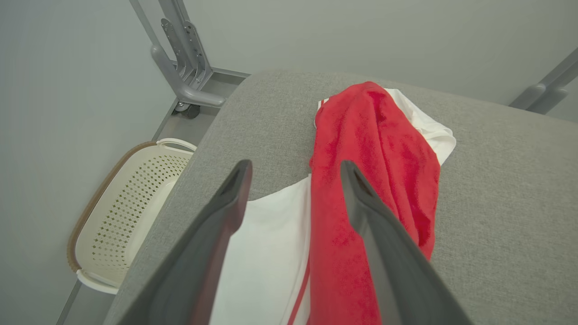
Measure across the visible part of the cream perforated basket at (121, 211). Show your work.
True size ~ 31.7 cm
Endpoints: (82, 283), (161, 139)
Size in the image = sqrt((161 - 82)**2 + (283 - 139)**2) = 164 px
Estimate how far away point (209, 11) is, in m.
0.610
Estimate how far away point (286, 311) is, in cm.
15.3
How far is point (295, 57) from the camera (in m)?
0.658
